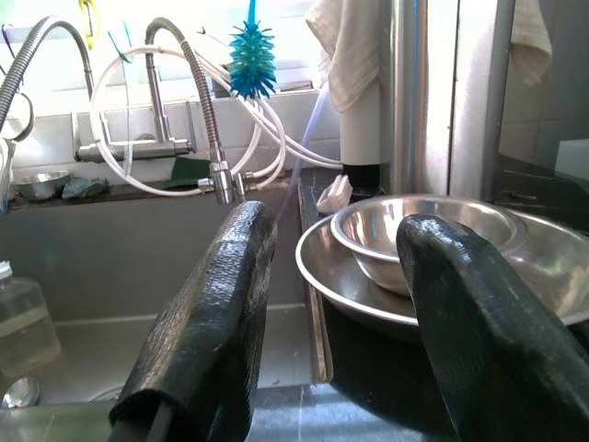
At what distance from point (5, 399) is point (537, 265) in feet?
2.06

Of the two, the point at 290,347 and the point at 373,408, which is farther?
the point at 290,347

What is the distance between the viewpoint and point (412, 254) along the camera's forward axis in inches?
3.54

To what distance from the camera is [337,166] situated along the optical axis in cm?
53.2

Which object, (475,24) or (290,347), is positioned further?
(290,347)

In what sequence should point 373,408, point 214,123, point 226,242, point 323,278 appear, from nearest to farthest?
point 226,242
point 373,408
point 323,278
point 214,123

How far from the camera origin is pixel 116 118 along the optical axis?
23.33 inches

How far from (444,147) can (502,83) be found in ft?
0.25

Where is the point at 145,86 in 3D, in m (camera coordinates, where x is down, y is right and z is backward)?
(-0.215, -0.243, -0.599)

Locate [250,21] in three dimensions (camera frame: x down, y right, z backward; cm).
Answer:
(-23.7, -5.1, -44.1)

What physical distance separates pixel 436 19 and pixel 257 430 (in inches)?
13.64

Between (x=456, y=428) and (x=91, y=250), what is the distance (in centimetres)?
64.6

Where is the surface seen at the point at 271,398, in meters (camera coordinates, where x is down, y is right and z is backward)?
(0.088, -0.010, -0.175)

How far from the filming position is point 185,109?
577mm

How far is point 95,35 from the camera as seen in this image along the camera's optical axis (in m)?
0.54

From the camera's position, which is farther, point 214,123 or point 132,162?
point 132,162

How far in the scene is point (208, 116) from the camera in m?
0.44

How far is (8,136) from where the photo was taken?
0.58 meters

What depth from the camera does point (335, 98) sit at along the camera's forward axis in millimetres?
457

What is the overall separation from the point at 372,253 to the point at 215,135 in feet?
0.95

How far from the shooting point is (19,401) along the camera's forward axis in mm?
479

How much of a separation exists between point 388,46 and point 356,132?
0.12m

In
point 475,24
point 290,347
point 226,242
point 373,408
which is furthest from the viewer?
point 290,347
